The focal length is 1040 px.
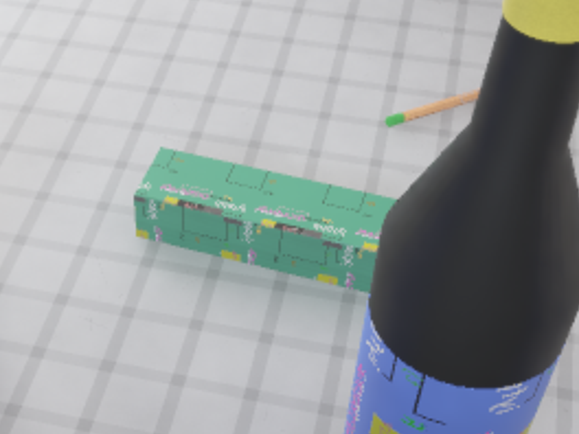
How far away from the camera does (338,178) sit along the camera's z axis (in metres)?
0.692

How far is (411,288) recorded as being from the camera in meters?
0.371

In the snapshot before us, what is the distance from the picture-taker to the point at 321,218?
0.612 m

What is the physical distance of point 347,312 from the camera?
60.9 centimetres

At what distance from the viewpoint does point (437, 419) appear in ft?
1.326

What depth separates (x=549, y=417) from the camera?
565mm
